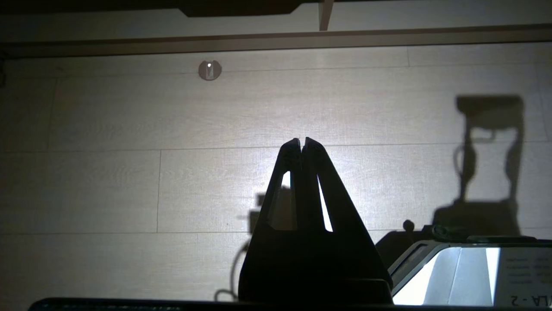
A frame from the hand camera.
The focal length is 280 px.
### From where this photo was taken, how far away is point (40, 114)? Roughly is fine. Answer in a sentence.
Point (40, 114) sits about 71 centimeters away.

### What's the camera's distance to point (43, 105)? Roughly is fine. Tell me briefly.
Around 71 centimeters.

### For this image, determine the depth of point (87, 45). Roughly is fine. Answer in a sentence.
That's 67 centimeters.

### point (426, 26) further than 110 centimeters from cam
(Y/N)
N

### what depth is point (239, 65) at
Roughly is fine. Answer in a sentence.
It's 71 centimeters away.

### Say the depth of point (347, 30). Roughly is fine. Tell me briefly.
64 centimeters from the camera.

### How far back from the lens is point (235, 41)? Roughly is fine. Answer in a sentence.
I'd estimate 67 centimeters.

